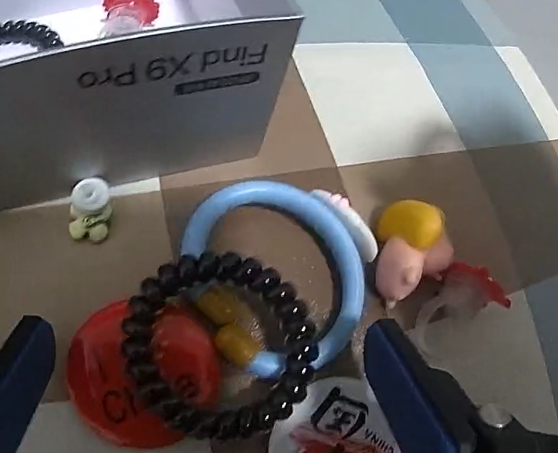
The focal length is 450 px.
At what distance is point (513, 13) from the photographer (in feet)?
1.421

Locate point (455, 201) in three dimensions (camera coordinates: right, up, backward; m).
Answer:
(0.069, 0.009, -0.166)

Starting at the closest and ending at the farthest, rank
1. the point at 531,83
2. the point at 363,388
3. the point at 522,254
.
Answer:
the point at 363,388 < the point at 522,254 < the point at 531,83

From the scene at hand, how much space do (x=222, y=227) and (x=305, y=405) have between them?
0.196 feet

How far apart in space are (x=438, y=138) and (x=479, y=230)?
0.042m

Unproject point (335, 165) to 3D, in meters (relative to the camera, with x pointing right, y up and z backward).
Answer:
(0.020, 0.022, -0.160)

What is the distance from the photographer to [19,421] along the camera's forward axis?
7.6 cm

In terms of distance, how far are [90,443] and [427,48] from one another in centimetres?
21.5

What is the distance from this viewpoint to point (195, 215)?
0.130 metres

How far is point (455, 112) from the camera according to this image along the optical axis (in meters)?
0.186

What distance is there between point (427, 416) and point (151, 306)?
72 mm

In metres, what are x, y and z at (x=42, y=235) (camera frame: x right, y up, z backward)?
(-0.072, -0.003, -0.125)

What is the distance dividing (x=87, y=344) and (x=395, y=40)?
7.28 inches

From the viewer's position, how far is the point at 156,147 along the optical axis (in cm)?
12.9

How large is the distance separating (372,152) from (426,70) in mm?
63

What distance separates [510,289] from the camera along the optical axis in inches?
6.12

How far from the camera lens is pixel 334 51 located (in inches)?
7.30

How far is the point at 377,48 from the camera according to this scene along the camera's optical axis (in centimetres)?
19.3

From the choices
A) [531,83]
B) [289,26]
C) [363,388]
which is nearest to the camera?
[289,26]

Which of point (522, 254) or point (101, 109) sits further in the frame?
point (522, 254)

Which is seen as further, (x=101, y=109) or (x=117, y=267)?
(x=117, y=267)

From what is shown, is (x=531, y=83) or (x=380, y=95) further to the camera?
(x=531, y=83)

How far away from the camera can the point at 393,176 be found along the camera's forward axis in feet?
0.537
